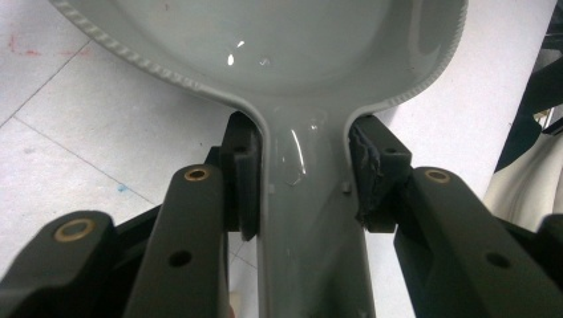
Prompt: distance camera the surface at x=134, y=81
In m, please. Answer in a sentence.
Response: Seen from the camera, the surface at x=134, y=81 lies at a depth of 0.112 m.

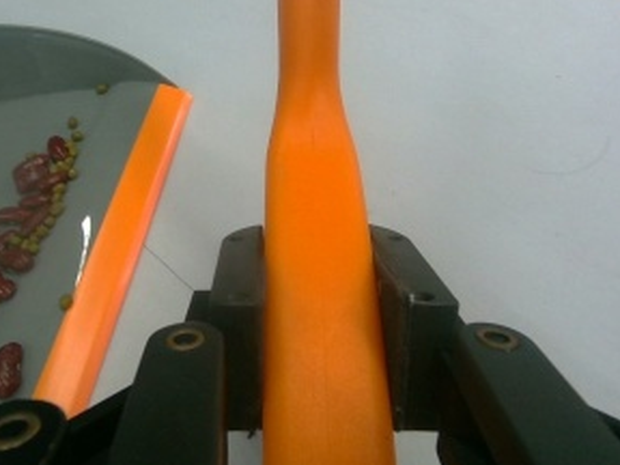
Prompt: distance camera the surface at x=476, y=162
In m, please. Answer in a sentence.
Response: Seen from the camera, the surface at x=476, y=162 lies at a depth of 0.210 m.

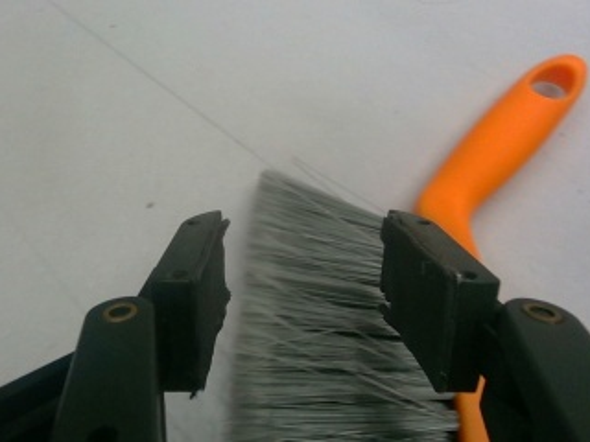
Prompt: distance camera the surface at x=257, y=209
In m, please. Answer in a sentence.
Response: Seen from the camera, the surface at x=257, y=209 lies at a depth of 0.162 m.

